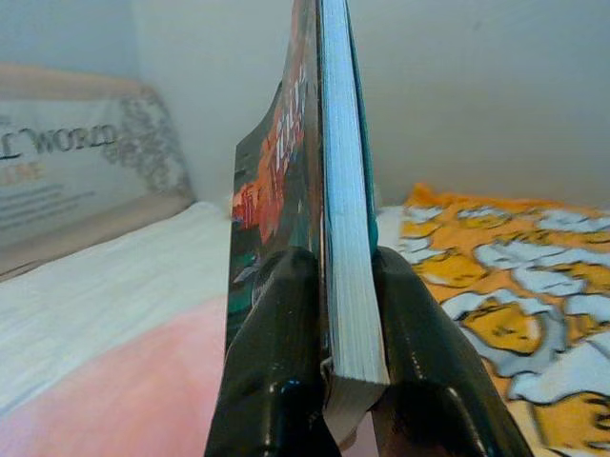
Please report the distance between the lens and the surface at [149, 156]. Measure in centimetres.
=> Roughly 129.5 centimetres
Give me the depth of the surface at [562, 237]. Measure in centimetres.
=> Roughly 80.4 centimetres
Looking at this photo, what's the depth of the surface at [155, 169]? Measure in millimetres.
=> Roughly 1313 millimetres
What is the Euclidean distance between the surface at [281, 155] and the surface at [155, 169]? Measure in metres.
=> Roughly 1.252 metres
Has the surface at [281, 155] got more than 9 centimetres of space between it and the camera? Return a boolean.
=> True
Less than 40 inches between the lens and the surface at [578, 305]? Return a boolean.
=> True
